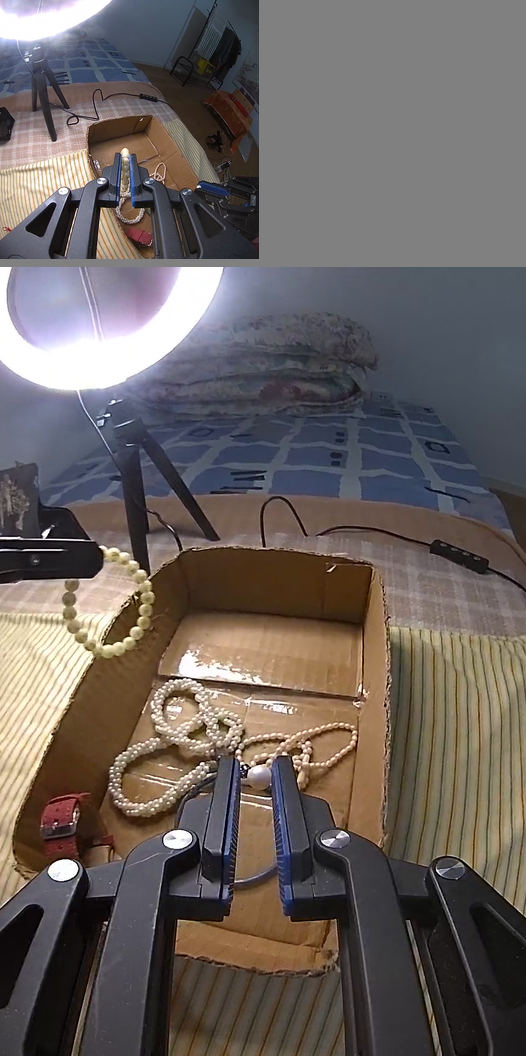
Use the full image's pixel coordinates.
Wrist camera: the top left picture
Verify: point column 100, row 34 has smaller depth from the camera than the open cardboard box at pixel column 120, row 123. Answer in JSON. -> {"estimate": false}
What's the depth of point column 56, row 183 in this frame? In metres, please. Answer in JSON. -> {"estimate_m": 0.187}
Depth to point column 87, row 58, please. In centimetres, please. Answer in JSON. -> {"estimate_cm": 59.2}
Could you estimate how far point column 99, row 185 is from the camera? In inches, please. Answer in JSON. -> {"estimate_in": 2.8}
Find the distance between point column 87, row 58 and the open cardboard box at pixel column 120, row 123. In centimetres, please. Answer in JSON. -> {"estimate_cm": 55.9}
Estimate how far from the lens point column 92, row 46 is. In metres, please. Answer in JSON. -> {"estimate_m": 0.772}
